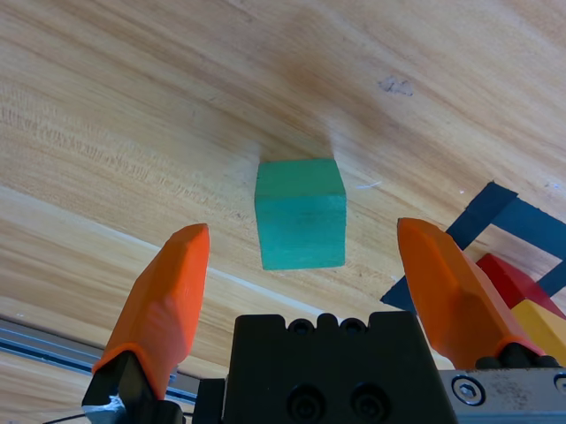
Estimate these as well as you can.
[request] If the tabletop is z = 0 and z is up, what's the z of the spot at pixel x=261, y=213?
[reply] 40 mm
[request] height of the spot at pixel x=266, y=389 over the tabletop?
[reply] 135 mm
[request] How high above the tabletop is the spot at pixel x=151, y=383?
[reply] 121 mm
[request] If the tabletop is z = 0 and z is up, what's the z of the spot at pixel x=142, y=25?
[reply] 0 mm
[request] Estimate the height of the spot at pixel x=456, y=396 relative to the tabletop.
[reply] 132 mm
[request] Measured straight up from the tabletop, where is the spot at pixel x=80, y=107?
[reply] 0 mm
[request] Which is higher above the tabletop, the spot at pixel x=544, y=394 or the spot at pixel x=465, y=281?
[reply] the spot at pixel x=544, y=394
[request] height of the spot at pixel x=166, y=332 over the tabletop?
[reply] 107 mm
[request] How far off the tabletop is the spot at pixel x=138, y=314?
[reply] 110 mm
